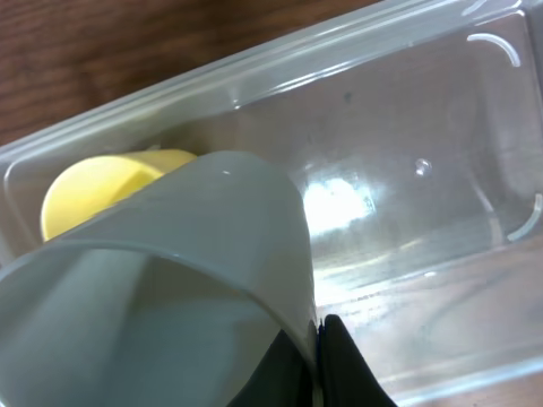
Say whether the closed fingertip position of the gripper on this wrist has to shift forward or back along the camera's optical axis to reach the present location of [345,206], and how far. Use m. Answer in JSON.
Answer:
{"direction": "forward", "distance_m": 0.162}

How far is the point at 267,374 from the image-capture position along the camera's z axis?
6.4 cm

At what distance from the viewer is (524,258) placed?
0.255m

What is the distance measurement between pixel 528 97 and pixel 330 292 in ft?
0.627

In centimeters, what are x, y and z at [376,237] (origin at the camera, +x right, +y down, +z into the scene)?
(7.6, 2.5, 26.0)

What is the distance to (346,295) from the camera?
27.6cm

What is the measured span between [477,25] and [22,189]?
1.064 feet

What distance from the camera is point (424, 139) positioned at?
23.9cm

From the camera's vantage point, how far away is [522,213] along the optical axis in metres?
0.245

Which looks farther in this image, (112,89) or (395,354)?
(395,354)

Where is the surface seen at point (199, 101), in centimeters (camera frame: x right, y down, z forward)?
(-4.6, -6.7, 24.6)

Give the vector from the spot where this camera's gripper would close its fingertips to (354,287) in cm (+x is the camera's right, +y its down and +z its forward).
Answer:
(5.4, 2.9, 17.9)

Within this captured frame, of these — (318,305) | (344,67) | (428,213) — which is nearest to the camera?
(344,67)

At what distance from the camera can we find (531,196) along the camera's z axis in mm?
242

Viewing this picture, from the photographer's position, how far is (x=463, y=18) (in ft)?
0.710

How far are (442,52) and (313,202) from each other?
12.8 centimetres

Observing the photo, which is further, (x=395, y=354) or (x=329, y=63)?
(x=395, y=354)

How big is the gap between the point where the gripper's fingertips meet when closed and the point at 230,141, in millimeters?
178

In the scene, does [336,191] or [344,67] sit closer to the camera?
[344,67]

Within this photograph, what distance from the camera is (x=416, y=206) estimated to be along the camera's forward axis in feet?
0.824

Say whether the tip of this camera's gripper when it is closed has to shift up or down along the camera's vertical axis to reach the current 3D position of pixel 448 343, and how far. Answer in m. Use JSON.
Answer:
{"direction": "down", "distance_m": 0.077}

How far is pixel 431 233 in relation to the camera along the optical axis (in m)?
0.255

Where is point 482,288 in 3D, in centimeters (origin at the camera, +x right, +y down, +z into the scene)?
(16.0, 6.5, 26.4)

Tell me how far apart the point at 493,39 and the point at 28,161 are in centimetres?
31.8

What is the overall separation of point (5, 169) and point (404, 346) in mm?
321

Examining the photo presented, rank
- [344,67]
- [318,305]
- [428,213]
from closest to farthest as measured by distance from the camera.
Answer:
[344,67], [428,213], [318,305]

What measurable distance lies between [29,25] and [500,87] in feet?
0.985
